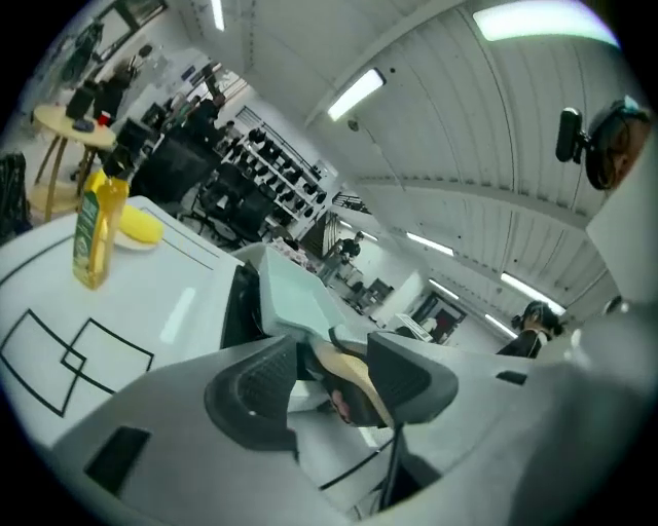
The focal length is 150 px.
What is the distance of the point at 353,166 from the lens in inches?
135.64

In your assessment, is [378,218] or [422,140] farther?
[378,218]

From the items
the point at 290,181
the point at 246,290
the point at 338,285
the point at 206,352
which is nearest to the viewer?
the point at 206,352

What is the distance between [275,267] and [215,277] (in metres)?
0.115

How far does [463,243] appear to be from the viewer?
2593 millimetres

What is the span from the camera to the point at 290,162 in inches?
98.41

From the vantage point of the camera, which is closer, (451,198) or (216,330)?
(216,330)

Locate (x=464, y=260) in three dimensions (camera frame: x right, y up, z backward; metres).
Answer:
(2.942, -0.007, -2.831)

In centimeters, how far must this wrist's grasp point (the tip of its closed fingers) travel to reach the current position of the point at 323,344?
7.1

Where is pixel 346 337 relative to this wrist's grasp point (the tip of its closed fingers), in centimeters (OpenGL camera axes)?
(0.7, -2.3, -3.4)

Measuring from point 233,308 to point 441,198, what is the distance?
301.2cm

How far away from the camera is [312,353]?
0.564 feet

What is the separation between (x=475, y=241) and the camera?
223.4 centimetres

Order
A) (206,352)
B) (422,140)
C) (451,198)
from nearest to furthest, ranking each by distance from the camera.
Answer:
(206,352)
(422,140)
(451,198)

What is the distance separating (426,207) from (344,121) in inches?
86.07

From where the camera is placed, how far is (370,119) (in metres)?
1.811

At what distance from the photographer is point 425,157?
177.0 cm

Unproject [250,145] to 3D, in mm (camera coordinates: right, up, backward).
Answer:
(-1402, 1995, -2150)

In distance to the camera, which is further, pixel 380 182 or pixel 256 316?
pixel 380 182

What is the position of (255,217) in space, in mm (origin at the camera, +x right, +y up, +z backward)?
(-1085, 615, -2054)

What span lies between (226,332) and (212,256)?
30.7 cm

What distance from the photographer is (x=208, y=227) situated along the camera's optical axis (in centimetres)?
191.1

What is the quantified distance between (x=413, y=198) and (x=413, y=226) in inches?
42.09

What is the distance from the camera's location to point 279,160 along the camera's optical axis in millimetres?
2489

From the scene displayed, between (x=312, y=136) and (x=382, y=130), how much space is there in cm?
183.6

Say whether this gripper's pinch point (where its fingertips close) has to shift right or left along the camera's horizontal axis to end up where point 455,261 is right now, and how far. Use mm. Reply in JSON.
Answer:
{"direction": "right", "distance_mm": 2903}

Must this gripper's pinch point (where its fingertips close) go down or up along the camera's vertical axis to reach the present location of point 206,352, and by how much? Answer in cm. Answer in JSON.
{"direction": "down", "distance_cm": 3.1}
